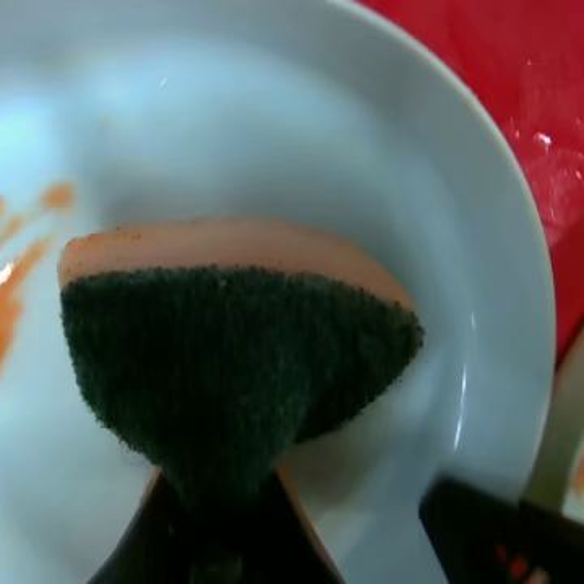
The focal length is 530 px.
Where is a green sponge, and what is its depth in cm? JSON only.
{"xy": [232, 357], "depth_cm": 7.0}
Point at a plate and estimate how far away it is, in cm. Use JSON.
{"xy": [197, 107], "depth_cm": 10.0}
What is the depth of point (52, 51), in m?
0.088
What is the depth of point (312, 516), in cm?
14.2
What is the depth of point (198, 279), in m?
0.069
